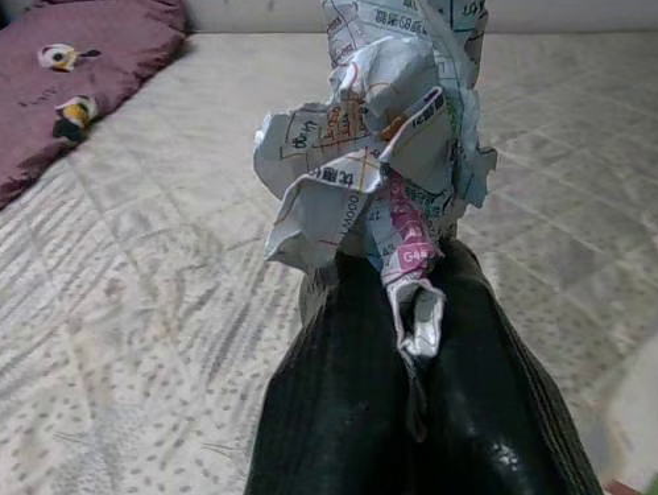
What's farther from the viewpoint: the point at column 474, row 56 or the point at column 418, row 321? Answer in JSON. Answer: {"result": "point at column 474, row 56"}
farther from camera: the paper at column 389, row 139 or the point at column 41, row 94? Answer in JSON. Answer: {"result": "point at column 41, row 94"}
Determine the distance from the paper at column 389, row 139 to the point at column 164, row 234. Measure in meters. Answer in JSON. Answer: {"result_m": 0.692}
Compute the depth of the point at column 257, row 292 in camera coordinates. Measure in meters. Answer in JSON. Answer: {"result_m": 0.629}
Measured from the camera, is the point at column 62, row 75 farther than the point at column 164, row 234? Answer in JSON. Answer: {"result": true}
